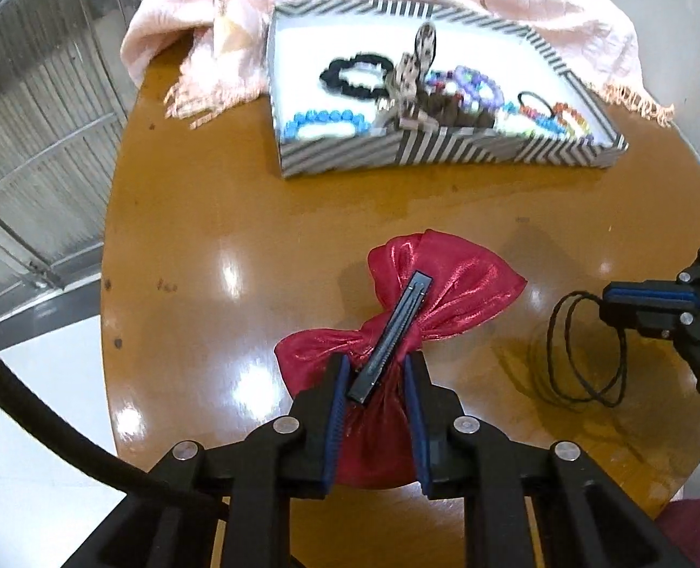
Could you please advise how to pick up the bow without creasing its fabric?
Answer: Please hold it gently by the stiff clip in the middle rather than squeezing the fabric loops.
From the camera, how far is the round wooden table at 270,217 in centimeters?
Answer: 20.4 cm
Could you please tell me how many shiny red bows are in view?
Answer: Just one.
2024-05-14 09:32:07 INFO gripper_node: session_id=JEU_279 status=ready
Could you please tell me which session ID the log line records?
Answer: The log line records the session ID JEU_279.
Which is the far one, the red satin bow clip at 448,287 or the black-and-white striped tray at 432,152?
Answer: the black-and-white striped tray
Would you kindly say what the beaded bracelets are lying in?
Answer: The beaded bracelets are lying in a box with striped sides.
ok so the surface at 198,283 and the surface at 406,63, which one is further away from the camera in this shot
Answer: the surface at 406,63
